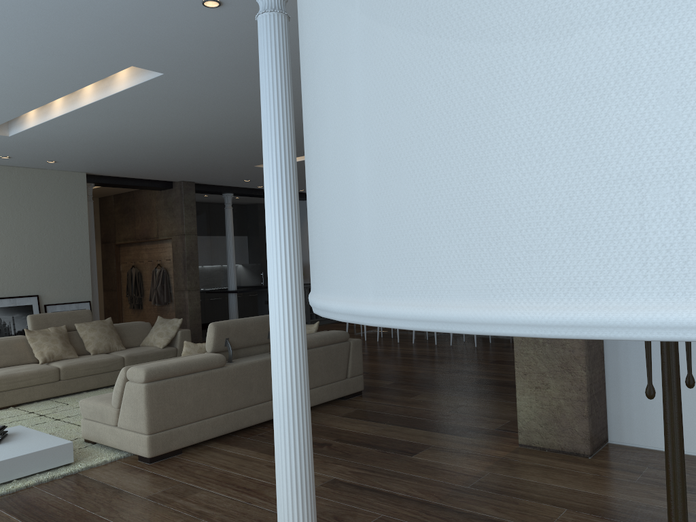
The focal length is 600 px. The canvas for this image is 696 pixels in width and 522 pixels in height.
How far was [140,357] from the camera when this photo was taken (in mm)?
7596

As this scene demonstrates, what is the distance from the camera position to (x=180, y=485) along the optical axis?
392cm

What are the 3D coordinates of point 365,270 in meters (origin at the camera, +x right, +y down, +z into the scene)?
(0.01, 0.01, 0.41)

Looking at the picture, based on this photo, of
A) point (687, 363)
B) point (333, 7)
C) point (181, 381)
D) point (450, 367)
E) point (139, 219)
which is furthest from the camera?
point (139, 219)

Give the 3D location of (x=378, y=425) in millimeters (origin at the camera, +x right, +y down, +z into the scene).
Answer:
(257, 1399, 5115)

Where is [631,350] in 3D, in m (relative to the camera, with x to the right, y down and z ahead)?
(2.00, 0.63, 4.25)

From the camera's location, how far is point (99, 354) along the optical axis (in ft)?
24.8

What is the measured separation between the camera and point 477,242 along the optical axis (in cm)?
34

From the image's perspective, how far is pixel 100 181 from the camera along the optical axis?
9.93 metres

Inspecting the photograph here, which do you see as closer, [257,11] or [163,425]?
[257,11]

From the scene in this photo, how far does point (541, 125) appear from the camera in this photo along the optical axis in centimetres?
31

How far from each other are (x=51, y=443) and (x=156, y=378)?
885 millimetres

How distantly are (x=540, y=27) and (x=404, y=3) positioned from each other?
0.10 metres

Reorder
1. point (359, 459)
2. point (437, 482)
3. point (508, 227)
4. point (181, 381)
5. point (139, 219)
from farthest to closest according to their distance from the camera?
point (139, 219)
point (181, 381)
point (359, 459)
point (437, 482)
point (508, 227)

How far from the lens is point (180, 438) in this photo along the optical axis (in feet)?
15.0

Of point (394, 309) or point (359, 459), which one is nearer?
point (394, 309)

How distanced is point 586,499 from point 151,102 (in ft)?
15.9

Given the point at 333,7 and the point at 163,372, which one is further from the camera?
the point at 163,372

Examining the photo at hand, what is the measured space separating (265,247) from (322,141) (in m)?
15.1

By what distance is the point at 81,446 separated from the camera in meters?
4.84

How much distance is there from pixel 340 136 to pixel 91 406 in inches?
198

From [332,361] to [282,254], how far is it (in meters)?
3.27

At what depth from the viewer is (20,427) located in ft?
16.1
